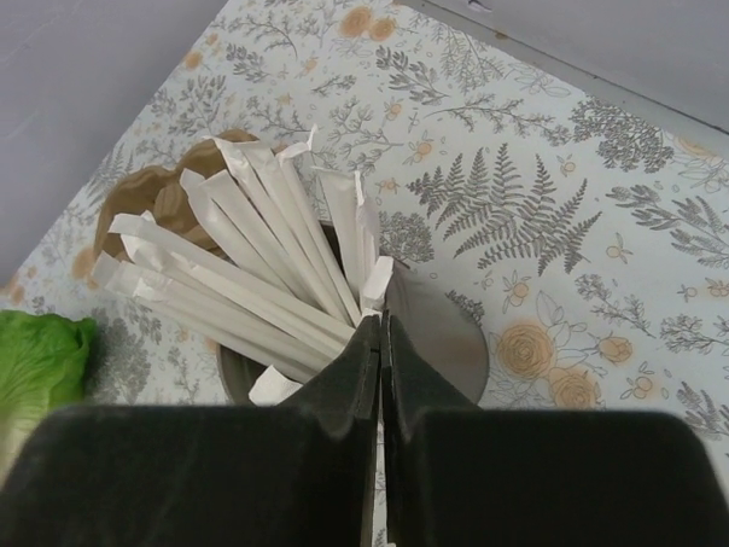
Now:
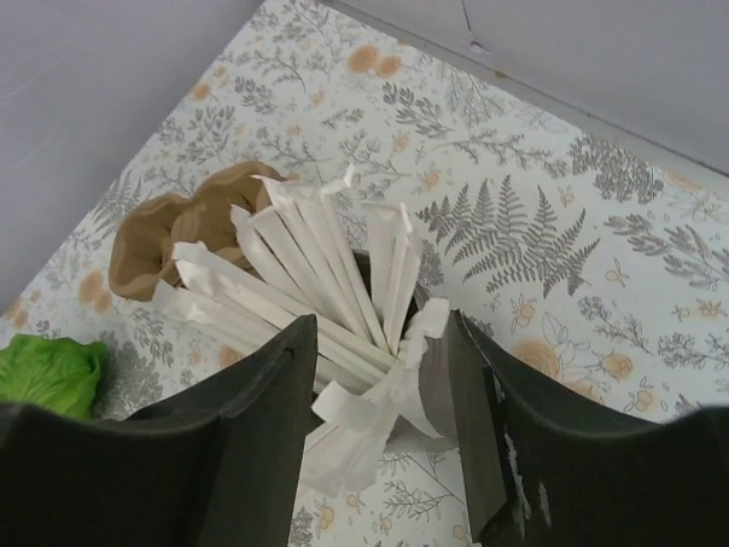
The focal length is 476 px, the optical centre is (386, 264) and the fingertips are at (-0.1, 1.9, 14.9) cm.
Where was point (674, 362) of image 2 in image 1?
[677, 347]
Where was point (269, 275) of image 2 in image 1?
[229, 249]
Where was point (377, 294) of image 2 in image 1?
[349, 269]
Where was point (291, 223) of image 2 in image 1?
[250, 191]
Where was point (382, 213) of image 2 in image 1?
[337, 181]
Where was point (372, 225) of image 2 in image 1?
[330, 193]
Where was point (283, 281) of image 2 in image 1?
[247, 256]
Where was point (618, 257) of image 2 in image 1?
[621, 232]
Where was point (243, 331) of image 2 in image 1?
[198, 308]
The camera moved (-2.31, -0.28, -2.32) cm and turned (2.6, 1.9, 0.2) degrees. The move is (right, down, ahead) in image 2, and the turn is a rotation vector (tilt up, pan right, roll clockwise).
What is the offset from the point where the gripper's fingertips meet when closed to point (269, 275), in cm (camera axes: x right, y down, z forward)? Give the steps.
Match in image 1: (229, 249)
Lens distortion: small
Without the rotation = (229, 249) rotated by (-2.6, -1.9, -0.2) degrees = (211, 271)
Parallax in x = 211 − 269 = -58 px
Pixels from centre = 211 − 386 = -175 px
Depth = (focal length × move right − pixels from centre × move ahead) / parallax = (476 × (-2.31) − (-175) × (-2.32)) / (-58) = (-1099.56 − 406) / (-58) = -1505.56 / (-58) = 26.0 cm
Right of the camera = (x − centre x) × depth / focal length = (269 − 386) × 26.0 / 476 = -6.4 cm
Down from the camera = (y − centre y) × depth / focal length = (275 − 264) × 26.0 / 476 = 0.6 cm
Offset = (right, down, depth) − fingertips = (-6.4, 0.6, 26.0) − (-0.1, 1.9, 14.9) = (-6.3, -1.3, 11.1) cm
Between the fingers? no
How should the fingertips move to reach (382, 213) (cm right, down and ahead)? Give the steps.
Match in image 1: (337, 181)
Lens distortion: small
Without the rotation = (337, 181) rotated by (-2.6, -1.9, -0.2) degrees = (321, 203)
Parallax in x = 321 − 382 = -61 px
Pixels from centre = 321 − 386 = -65 px
Depth = (focal length × move right − pixels from centre × move ahead) / parallax = (476 × (-2.31) − (-65) × (-2.32)) / (-61) = (-1099.56 − 150.8) / (-61) = -1250.36 / (-61) = 20.5 cm
Right of the camera = (x − centre x) × depth / focal length = (382 − 386) × 20.5 / 476 = -0.2 cm
Down from the camera = (y − centre y) × depth / focal length = (213 − 264) × 20.5 / 476 = -2.2 cm
Offset = (right, down, depth) − fingertips = (-0.2, -2.2, 20.5) − (-0.1, 1.9, 14.9) = (-0.1, -4.1, 5.6) cm
Between the fingers? no
